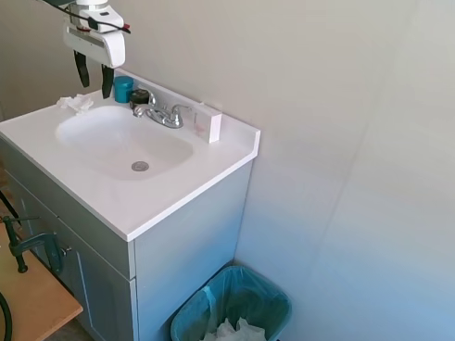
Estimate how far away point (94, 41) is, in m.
0.823
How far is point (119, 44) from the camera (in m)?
0.795
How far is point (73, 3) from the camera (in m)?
0.771
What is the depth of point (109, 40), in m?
0.777
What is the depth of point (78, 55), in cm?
90.0
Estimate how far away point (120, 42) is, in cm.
79.7
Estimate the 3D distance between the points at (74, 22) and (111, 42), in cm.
9.9
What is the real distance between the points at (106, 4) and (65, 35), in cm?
15.9
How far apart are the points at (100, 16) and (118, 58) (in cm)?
9.3
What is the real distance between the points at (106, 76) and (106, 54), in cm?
6.4
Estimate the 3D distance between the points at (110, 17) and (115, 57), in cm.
8.4
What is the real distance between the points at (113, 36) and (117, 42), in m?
0.014
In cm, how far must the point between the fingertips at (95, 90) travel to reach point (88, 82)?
4.1
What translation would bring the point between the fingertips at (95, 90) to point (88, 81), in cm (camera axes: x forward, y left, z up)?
1.9, 2.4, 2.8
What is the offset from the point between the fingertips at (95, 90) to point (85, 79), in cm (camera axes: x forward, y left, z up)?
1.0, 2.9, 3.1
